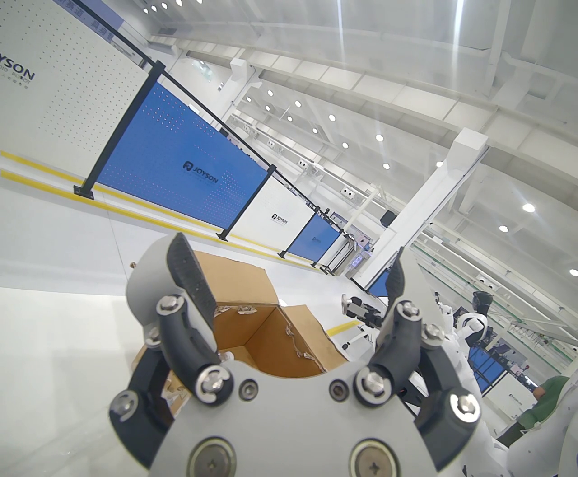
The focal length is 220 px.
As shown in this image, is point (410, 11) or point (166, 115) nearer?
point (166, 115)

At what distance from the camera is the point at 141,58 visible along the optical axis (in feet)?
4.77

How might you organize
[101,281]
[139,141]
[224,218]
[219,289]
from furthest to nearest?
[224,218]
[139,141]
[101,281]
[219,289]

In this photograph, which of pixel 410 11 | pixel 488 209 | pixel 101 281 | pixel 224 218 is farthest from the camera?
pixel 488 209

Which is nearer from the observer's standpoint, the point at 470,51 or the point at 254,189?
the point at 254,189

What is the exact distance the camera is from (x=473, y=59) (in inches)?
200.28

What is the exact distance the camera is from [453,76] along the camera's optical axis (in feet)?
18.57

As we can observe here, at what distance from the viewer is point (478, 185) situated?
693.5 cm

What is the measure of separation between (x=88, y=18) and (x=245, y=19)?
9445 millimetres

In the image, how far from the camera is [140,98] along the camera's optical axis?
1.54 meters

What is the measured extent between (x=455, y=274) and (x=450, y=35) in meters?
7.65

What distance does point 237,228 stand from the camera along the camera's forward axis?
2950mm

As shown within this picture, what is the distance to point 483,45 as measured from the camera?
4.60 meters

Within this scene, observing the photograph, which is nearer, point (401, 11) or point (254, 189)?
point (254, 189)

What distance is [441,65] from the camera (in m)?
5.58

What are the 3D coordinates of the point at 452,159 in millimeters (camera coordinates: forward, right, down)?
(6223, 4698, -2354)

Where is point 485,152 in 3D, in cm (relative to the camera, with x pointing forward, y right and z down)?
(590.2, 550.3, -249.7)

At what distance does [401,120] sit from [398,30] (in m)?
2.73

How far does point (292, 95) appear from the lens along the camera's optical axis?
9.25 metres

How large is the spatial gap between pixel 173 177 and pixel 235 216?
886mm

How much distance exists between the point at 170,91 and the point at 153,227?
115.6 cm

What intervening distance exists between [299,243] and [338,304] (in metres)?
1.38

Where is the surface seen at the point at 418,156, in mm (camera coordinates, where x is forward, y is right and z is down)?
(7719, 4502, -2978)
